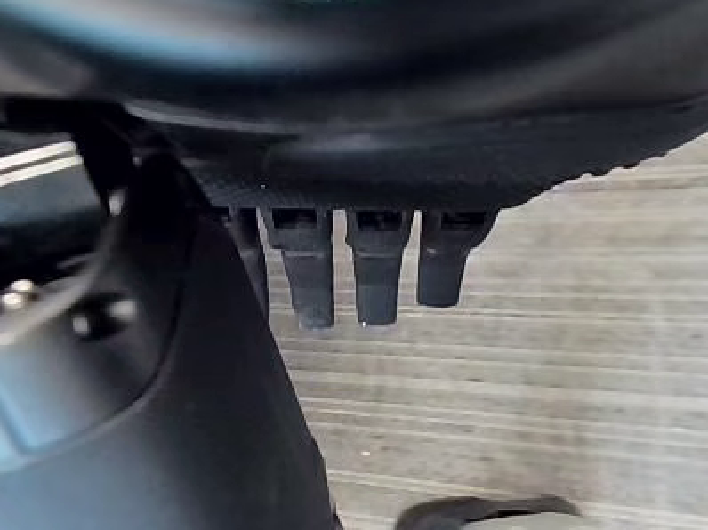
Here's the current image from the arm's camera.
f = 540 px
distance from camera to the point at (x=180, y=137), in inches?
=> 2.4 in.
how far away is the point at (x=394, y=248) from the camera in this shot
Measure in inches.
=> 5.4 in.
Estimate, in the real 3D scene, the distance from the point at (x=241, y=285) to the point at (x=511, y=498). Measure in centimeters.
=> 58.7 cm.
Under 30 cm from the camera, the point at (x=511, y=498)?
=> No.
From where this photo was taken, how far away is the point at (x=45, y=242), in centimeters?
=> 5.4 cm.
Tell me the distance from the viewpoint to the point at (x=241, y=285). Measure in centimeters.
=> 6.7 cm.
